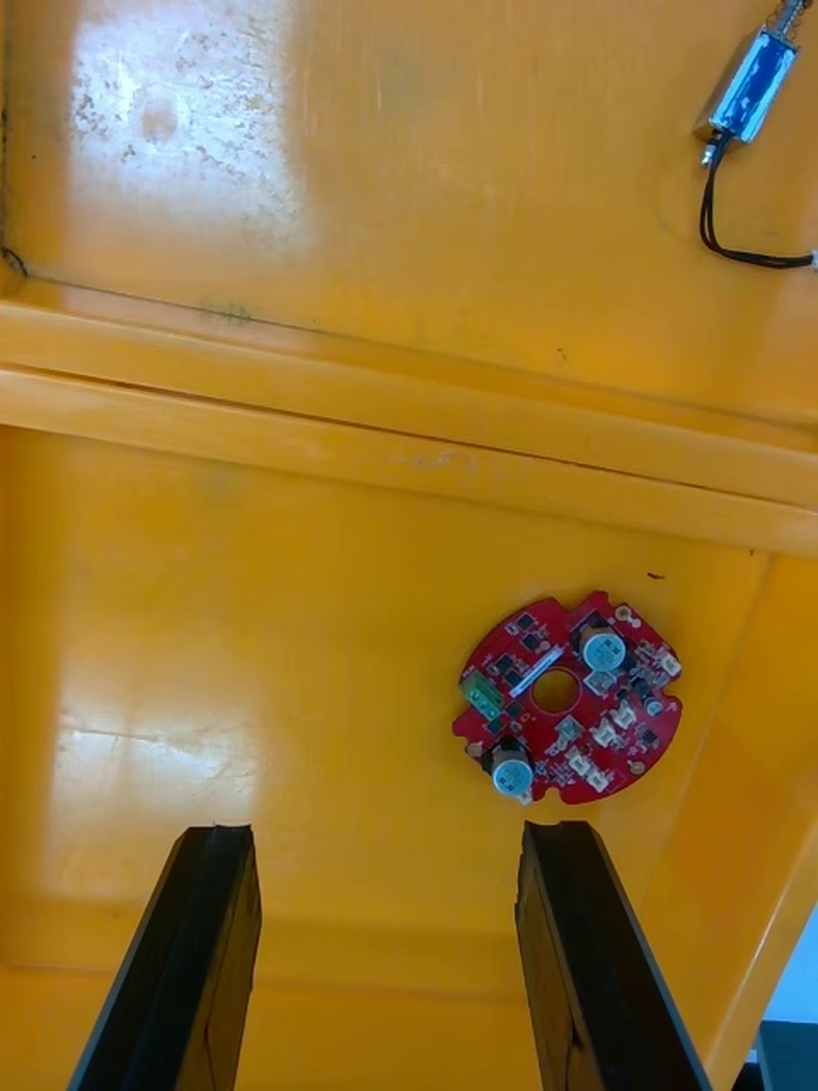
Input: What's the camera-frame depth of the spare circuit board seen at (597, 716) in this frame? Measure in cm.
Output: 27.6 centimeters
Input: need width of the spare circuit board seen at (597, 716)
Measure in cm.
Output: 8.9 centimeters
